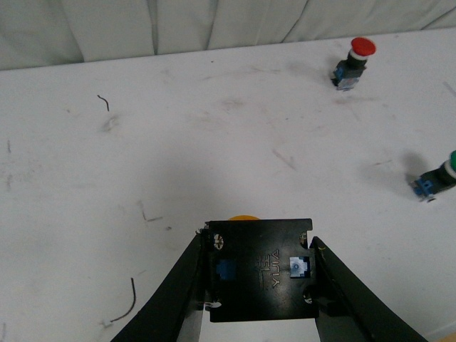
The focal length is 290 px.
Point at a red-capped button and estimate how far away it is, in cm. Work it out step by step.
Pixel: (363, 46)
Opposite edges: (352, 46), (375, 46)
Span in the image = 375 − 352 = 23 px
Real span ≈ 3.5 cm
Distance = focal length × real span / span in the image = 290 × 3.5 / 23 = 44.1 cm
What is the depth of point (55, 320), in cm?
26.0
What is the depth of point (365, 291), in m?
0.073
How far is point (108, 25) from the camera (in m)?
0.374
